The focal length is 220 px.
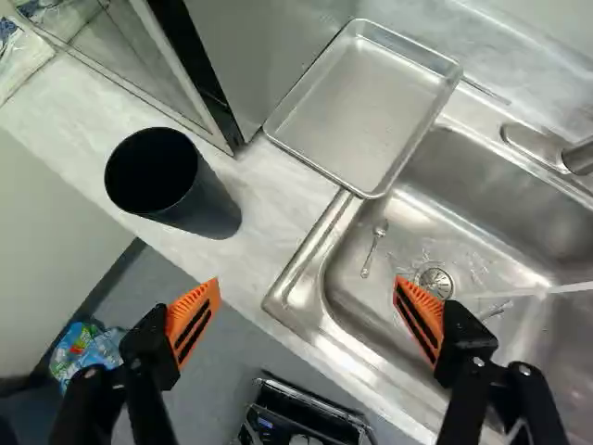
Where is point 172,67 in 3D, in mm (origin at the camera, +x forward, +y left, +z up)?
(214, 130, 161)

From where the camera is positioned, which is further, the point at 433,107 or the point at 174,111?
the point at 433,107

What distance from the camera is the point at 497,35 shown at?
35.5cm

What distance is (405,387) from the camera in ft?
1.016

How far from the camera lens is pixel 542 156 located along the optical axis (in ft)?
1.256

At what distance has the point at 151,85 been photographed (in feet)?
1.001

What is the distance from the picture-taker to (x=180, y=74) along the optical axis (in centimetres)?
21.7

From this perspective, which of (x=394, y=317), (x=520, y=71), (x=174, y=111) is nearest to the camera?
(x=174, y=111)

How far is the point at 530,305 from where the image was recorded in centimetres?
52.4

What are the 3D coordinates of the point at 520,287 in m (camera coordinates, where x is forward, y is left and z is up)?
(0.535, -0.530, -0.138)

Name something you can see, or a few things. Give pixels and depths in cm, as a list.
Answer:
- shallow metal tray (370, 106): 41.3 cm
- spoon (381, 228): 56.8 cm
- sink (426, 213): 57.1 cm

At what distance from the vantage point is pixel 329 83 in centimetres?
42.6

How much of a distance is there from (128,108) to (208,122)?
0.267 metres

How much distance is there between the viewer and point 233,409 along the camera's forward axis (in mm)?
1059

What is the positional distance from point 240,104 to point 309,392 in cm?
123.1

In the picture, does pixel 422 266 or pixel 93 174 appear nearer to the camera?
pixel 93 174

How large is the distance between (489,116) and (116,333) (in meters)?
1.689

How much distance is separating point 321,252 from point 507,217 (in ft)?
1.457
